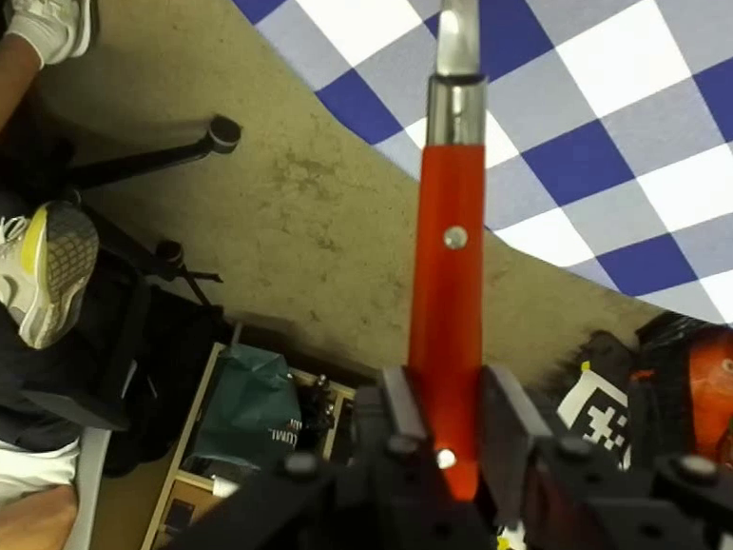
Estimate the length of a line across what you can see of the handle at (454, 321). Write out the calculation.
Physical span ≈ 1.6 cm
Opposite edges: (410, 321), (481, 322)
Span in pixels = sqrt((481 - 410)^2 + (322 - 321)^2) = 71 px
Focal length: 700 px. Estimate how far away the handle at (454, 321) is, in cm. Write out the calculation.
Depth = focal length * physical span / span in pixels = 700 * 1.6 / 71 = 15.8 cm
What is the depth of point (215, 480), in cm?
159.1
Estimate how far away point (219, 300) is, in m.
1.796
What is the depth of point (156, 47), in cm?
123.3
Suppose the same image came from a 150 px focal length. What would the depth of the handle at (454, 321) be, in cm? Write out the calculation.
Depth = focal length * physical span / span in pixels = 150 * 1.6 / 71 = 3.4 cm
